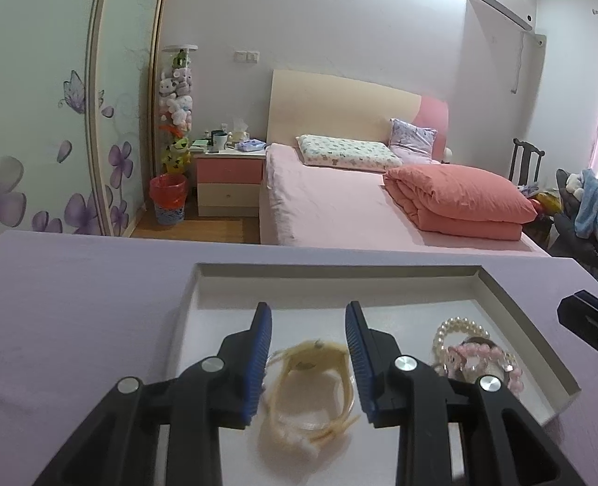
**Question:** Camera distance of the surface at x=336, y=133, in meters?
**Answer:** Approx. 2.00m

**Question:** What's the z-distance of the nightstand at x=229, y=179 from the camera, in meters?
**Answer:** Approx. 1.81m

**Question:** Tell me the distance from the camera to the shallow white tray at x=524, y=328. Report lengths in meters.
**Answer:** Approx. 0.22m

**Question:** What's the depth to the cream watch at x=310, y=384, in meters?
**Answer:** Approx. 0.19m

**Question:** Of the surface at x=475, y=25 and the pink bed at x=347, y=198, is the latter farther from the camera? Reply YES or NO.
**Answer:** NO

